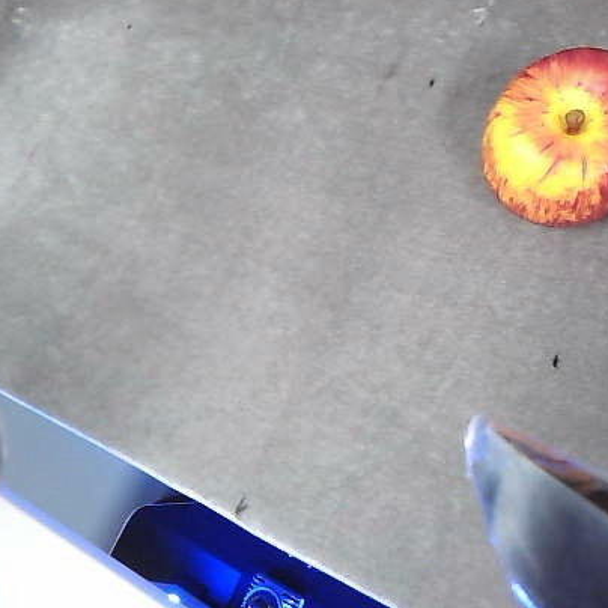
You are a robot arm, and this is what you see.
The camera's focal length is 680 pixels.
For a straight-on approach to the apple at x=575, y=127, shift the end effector 13.6 centimetres right and 4.0 centimetres up.
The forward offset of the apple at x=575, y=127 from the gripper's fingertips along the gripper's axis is 16.8 centimetres.
